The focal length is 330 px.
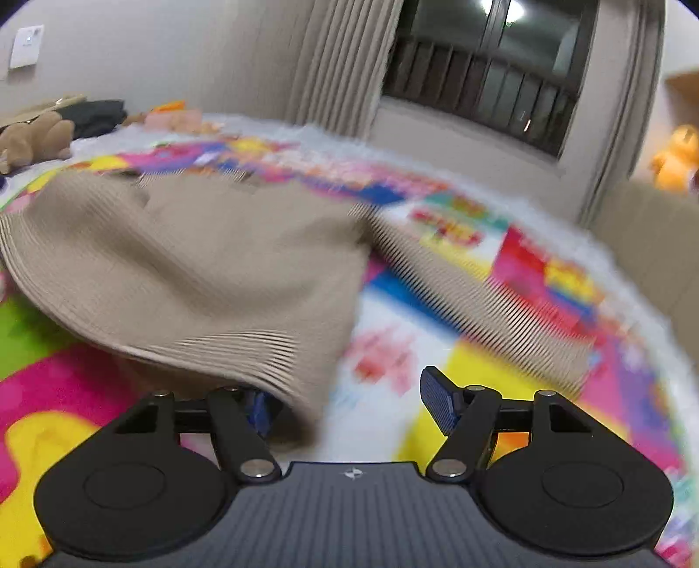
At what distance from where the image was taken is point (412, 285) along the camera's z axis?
30.2 centimetres

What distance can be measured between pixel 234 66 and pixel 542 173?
1.987 m

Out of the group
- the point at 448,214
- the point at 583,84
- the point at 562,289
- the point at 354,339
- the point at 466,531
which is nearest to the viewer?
the point at 466,531

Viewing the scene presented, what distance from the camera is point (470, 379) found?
223 mm

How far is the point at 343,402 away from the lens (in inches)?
7.04

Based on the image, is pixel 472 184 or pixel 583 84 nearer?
pixel 472 184

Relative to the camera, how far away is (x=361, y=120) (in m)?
1.913

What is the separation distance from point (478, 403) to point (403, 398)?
4.53 inches

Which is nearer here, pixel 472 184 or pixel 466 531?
pixel 466 531

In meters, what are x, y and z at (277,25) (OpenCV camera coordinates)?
(-0.488, -1.735, 1.521)

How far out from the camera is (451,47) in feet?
5.366

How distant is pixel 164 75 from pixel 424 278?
5.310 ft

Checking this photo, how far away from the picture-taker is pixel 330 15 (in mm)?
1602

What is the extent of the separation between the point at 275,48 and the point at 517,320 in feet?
7.367

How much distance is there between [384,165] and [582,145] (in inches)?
63.90

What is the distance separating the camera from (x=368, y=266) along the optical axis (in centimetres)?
31.9

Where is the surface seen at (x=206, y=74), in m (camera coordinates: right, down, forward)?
(-0.776, -1.172, 1.302)

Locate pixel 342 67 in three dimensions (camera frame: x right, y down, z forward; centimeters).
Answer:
(-7.1, -150.2, 176.9)

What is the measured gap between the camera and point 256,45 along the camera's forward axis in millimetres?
1480

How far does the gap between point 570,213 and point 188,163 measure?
213.2cm

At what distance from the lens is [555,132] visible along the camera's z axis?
5.407 ft

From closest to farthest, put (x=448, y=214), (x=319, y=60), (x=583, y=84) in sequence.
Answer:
(x=448, y=214) → (x=583, y=84) → (x=319, y=60)

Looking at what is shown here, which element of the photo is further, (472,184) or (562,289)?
(472,184)
